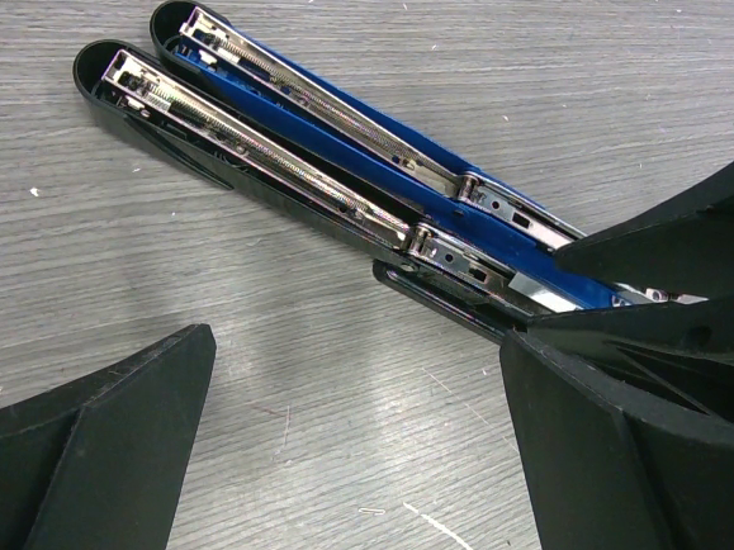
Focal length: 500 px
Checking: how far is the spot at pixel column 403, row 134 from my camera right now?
21.8 cm.

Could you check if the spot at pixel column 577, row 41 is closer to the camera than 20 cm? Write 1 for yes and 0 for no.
0

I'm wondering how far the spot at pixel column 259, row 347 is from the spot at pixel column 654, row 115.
Around 28.6 cm, point to point.

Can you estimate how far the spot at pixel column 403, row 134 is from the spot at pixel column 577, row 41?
It comes to 15.8 cm.

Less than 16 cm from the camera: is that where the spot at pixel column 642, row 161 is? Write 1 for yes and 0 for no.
0

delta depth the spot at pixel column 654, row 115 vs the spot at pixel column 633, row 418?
About 23.7 cm.

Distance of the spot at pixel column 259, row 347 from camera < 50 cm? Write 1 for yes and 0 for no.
1

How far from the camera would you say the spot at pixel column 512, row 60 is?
It's roughly 27.8 cm from the lens.

